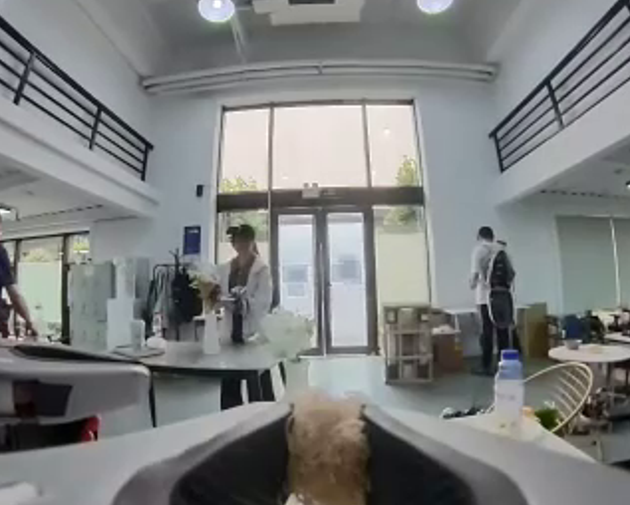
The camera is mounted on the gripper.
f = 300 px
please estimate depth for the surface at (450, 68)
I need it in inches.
172in.
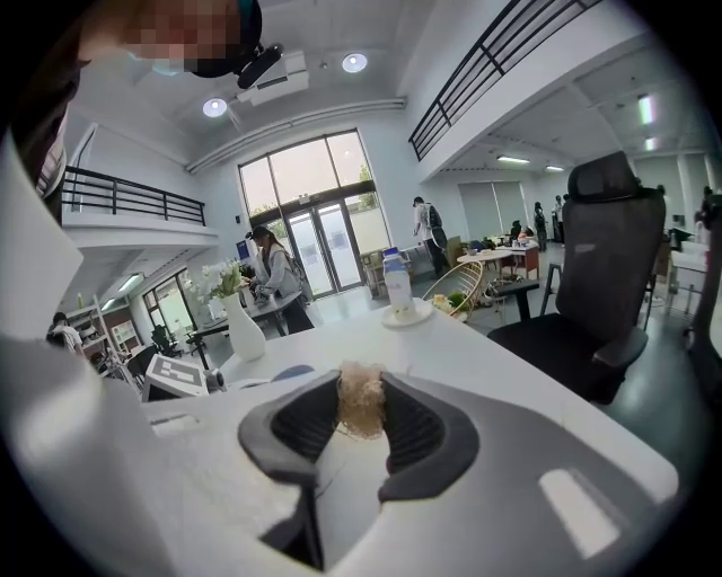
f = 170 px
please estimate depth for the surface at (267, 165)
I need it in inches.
145in.
